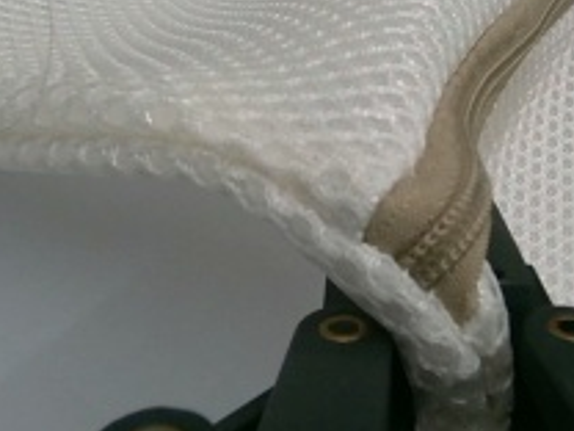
Prompt: Which of pixel (522, 211) and pixel (327, 368) is at the front, depth-wise? Answer in a sentence.
Response: Between pixel (522, 211) and pixel (327, 368), the one more in the foreground is pixel (327, 368).

Prompt: Pixel (260, 236) and pixel (349, 366): which of them is farther from the lens? Answer in a sentence.
Response: Of the pair pixel (260, 236) and pixel (349, 366), the one farther out is pixel (260, 236).

Prompt: Which one is farther, camera-wise: pixel (550, 169) or pixel (511, 355)? Answer in a sentence.
Response: Comparing pixel (511, 355) and pixel (550, 169), the more distant object is pixel (550, 169).

Prompt: Find the distance between pixel (233, 366) and the camera. Measure in cm. Answer in a sentence.
Response: The depth at pixel (233, 366) is 12.2 centimetres.

